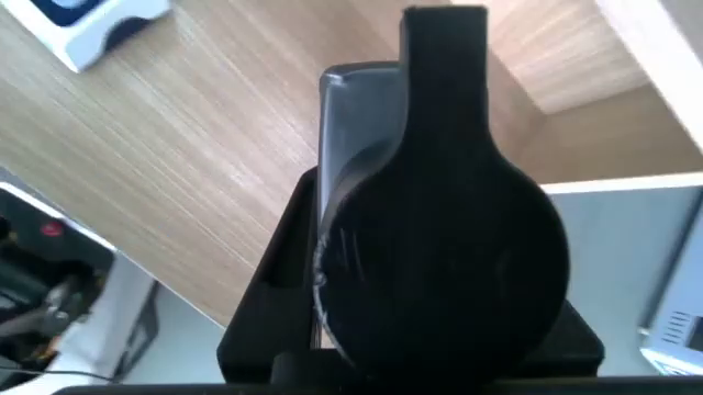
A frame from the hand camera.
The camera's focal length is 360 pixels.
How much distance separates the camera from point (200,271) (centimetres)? 35
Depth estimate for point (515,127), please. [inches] 19
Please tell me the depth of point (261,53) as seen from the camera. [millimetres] 378
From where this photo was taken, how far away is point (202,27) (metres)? 0.36
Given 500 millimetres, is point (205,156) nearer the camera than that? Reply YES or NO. YES.
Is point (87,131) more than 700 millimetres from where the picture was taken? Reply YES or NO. NO.
